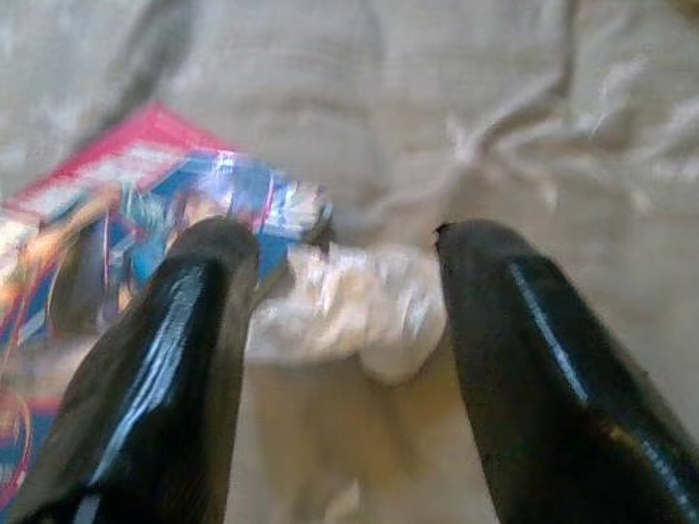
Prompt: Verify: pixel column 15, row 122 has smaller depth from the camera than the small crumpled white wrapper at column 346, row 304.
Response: No

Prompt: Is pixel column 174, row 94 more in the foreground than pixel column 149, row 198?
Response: No

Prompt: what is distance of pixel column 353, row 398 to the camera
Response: 24.9 cm

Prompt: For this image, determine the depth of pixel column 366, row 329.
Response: 21.9 cm

